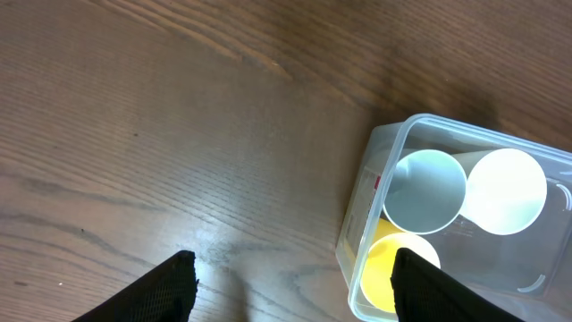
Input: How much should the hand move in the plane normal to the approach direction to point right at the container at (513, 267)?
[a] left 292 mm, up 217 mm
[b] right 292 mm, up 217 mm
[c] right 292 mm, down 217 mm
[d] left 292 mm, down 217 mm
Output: [c]
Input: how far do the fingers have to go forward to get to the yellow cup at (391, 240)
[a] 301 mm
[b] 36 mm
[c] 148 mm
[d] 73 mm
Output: [c]
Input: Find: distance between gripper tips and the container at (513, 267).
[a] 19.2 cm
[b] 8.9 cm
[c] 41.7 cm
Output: [c]
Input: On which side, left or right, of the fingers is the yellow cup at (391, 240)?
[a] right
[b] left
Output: [a]
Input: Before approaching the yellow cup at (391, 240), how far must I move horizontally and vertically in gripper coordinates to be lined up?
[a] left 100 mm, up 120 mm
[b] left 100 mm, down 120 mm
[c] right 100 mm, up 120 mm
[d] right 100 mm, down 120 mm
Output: [d]
